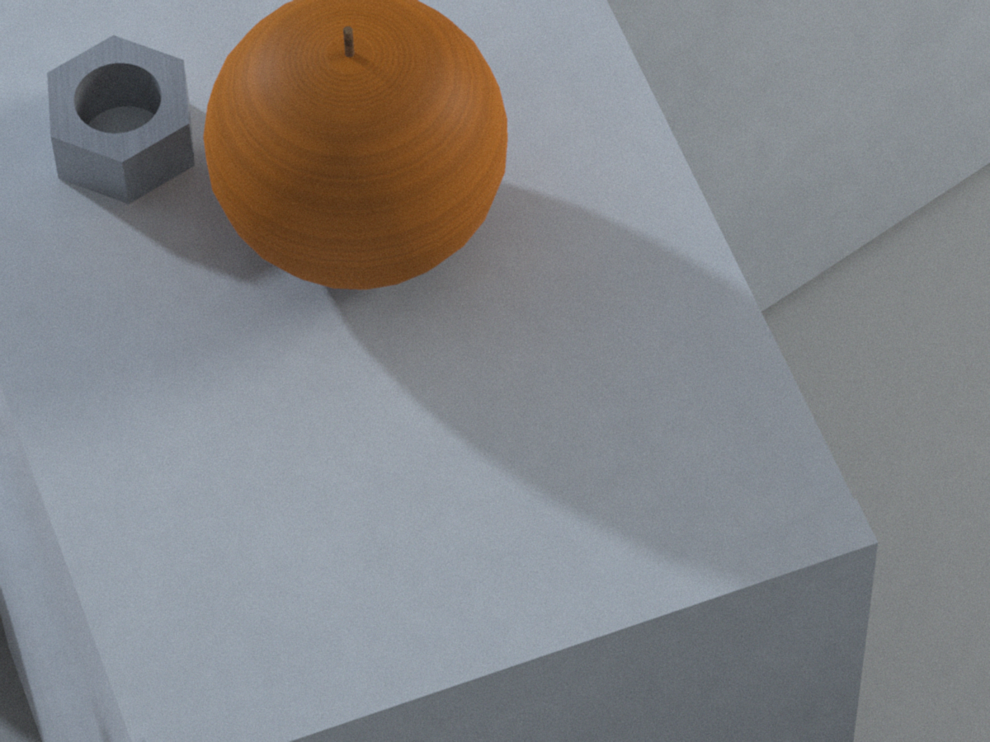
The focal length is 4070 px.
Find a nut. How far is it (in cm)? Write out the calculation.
Pixel: (110, 87)
Endpoints: (113, 35), (126, 203)
Apparent span = √((126 - 113)² + (203 - 35)²) = 169 px
Real span ≈ 4.8 cm
Depth = focal length × real span / apparent span = 4070 × 4.8 / 169 = 115.6 cm
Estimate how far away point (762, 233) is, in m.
1.575
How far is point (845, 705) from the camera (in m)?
1.149
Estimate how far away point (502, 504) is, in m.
1.085
